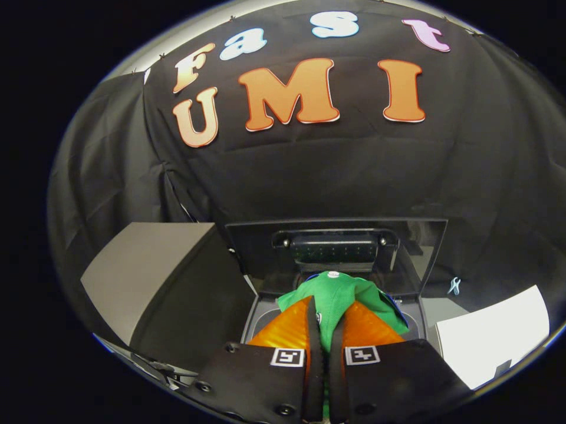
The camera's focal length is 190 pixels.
### please estimate depth for the washing machine at column 262, row 312
~0.401 m

### please estimate depth for the surface at column 479, row 244
~0.551 m

### please estimate depth for the surface at column 180, row 214
~1.073 m

### please estimate depth for the surface at column 298, row 80
~0.538 m

### please estimate depth for the surface at column 250, row 174
~0.828 m

